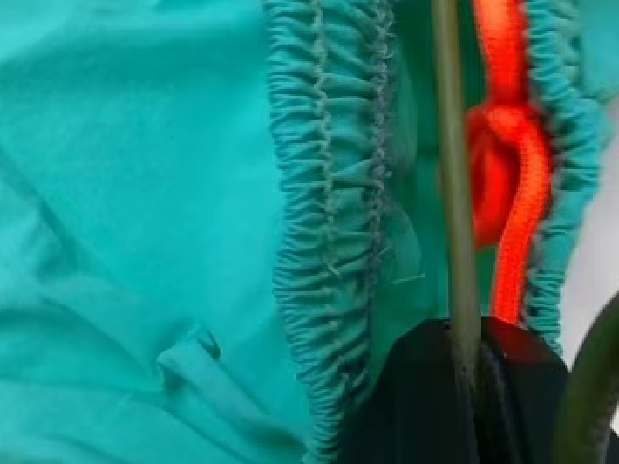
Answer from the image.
- Compute the depth of the spot at <302, 53> in camera coordinates. [inches] No need to be exact. Format: JSON
- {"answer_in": 4}
- Could you estimate how far the orange drawstring at <501, 173> is from the camera in inches? No need to be exact. Format: JSON
- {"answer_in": 4}
- The spot at <302, 53> is how far from the spot at <459, 110> in inches? No need to be exact. Format: JSON
- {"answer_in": 1}
- Does the spot at <154, 382> lie farther from the camera than the spot at <541, 217>? Format: JSON
- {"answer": true}
- What distance is there between the spot at <136, 351> and the orange drawstring at <501, 173> in inches? No need to be exact. Format: JSON
- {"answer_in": 3}
- Can you estimate how far the spot at <541, 217> is from the spot at <168, 313> in inches? No need to be exact. Format: JSON
- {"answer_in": 3}
- Work out which of the spot at <459, 110> and the spot at <168, 313> is closer to the camera. Format: JSON
- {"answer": "spot at <459, 110>"}
